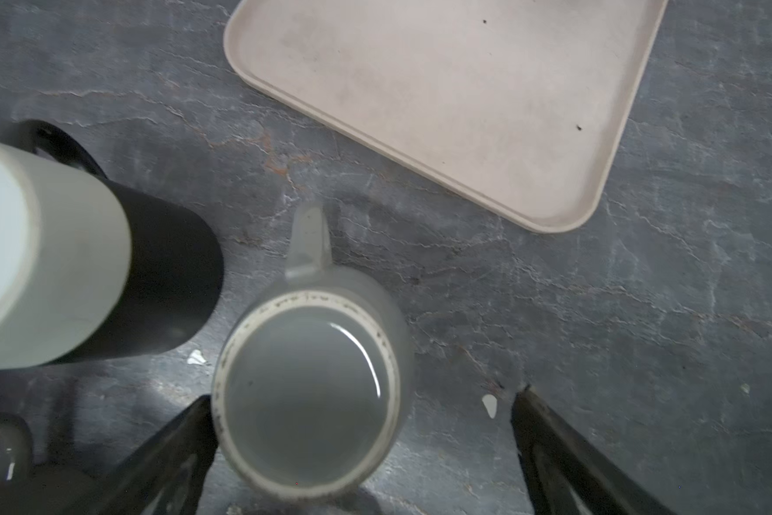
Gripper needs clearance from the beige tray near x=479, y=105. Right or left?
left

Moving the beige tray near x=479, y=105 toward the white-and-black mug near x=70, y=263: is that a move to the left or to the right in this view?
left

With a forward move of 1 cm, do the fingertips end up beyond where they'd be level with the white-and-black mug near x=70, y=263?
No.

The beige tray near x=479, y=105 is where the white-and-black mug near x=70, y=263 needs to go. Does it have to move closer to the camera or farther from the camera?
farther

